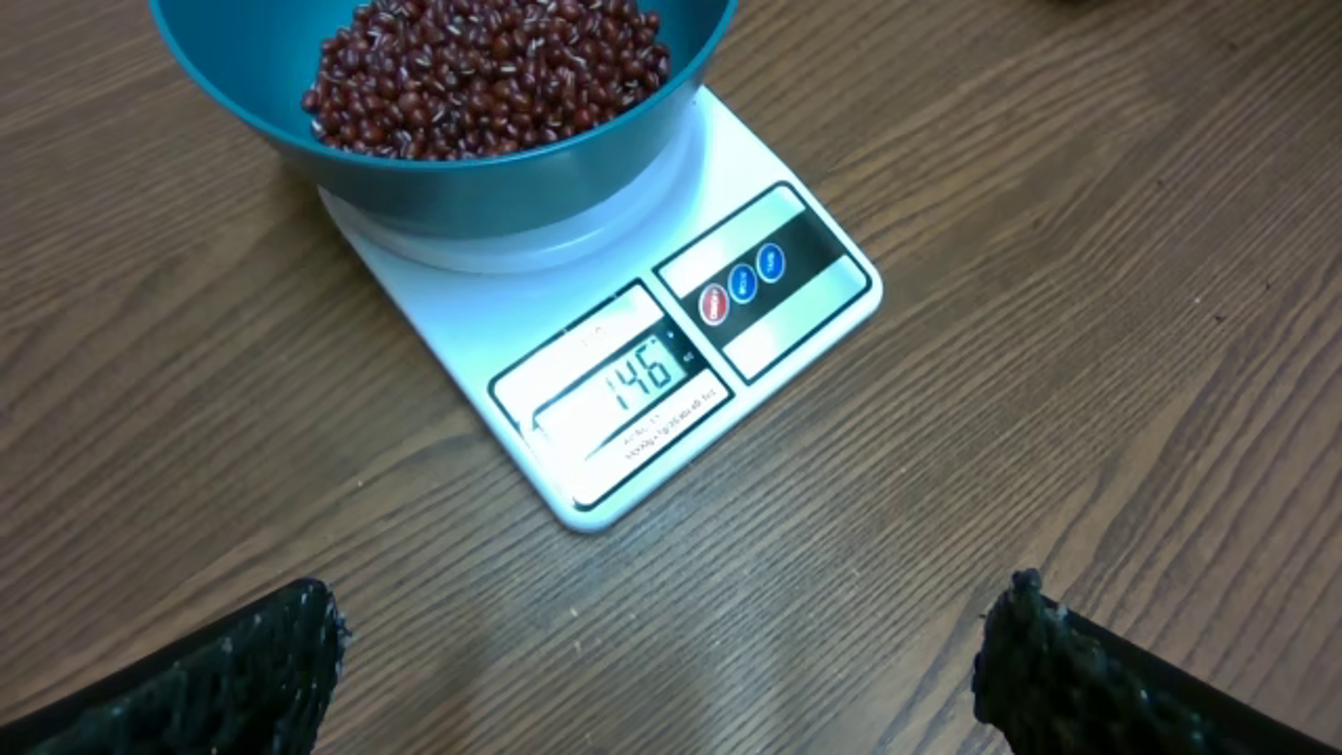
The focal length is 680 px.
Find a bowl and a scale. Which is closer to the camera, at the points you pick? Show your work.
Bowl: pixel (244, 42), depth ≈ 20.8 cm
Scale: pixel (617, 326), depth ≈ 24.2 cm
Depths: 20.8 < 24.2
Closer to the camera: bowl
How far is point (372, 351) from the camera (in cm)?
25.4
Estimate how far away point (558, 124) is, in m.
0.230
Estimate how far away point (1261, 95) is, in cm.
33.2
